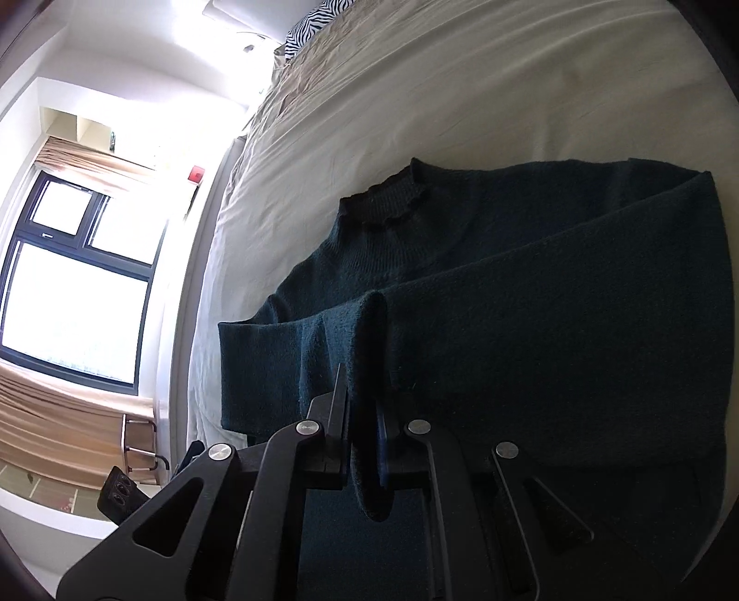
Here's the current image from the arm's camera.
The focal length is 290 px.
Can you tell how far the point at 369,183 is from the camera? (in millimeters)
305mm.
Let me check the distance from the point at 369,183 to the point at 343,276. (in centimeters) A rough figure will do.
~11cm
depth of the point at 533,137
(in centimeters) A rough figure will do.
Maybe 18cm.
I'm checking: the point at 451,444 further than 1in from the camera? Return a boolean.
true
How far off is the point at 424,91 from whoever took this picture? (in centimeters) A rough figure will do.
About 28cm from the camera.
